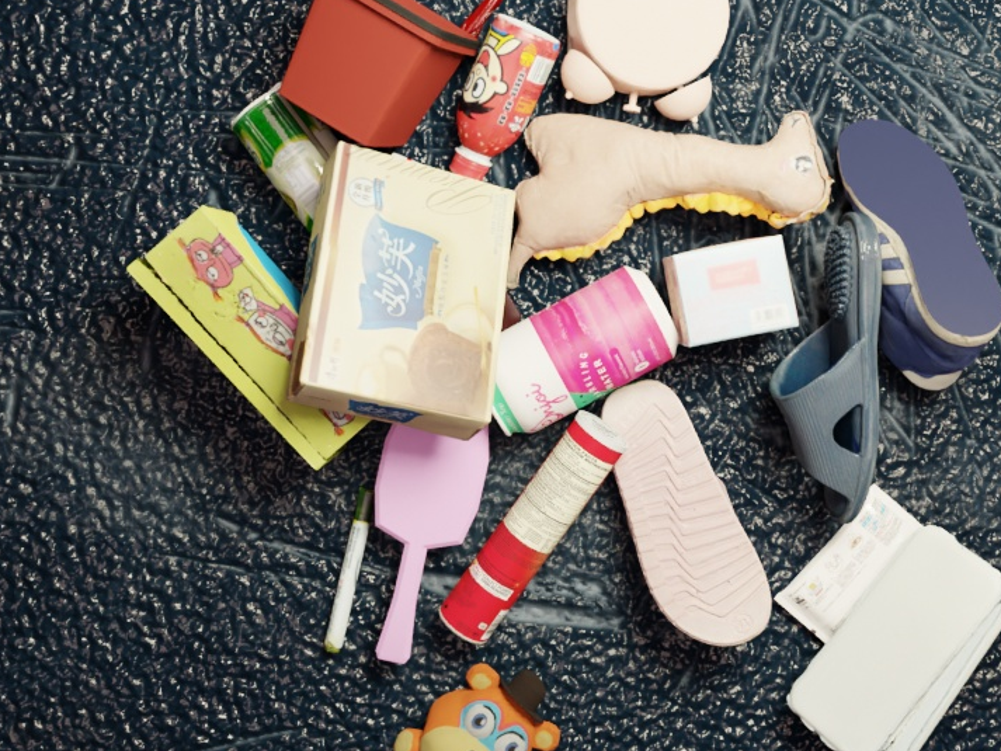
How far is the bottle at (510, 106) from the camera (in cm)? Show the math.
Edges: (528, 23), (464, 176)
Actual span across the line of sight ≈ 14.1 cm
Span in the image = √((528 − 464)² + (176 − 23)²) = 166 px
Focal length ≈ 1290 px
Distance from the camera = focal length × actual span ÷ span in the image = 1290 × 14.1 ÷ 166 = 109.6 cm
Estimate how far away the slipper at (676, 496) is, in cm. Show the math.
Edges: (616, 390), (741, 645)
Actual span across the line of sight ≈ 24.5 cm
Span in the image = √((741 − 616)² + (645 − 390)²) = 284 px
Distance from the camera = focal length × actual span ÷ span in the image = 1290 × 24.5 ÷ 284 = 111.3 cm
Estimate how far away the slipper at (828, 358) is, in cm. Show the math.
Edges: (842, 213), (838, 521)
Actual span across the line of sight ≈ 25.7 cm
Span in the image = √((842 − 838)² + (521 − 213)²) = 308 px
Distance from the camera = focal length × actual span ÷ span in the image = 1290 × 25.7 ÷ 308 = 107.6 cm
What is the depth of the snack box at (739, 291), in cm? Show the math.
Edges: (669, 304), (792, 281)
Actual span across the line of sight ≈ 10.5 cm
Span in the image = √((792 − 669)² + (304 − 281)²) = 125 px
Distance from the camera = focal length × actual span ÷ span in the image = 1290 × 10.5 ÷ 125 = 108.4 cm
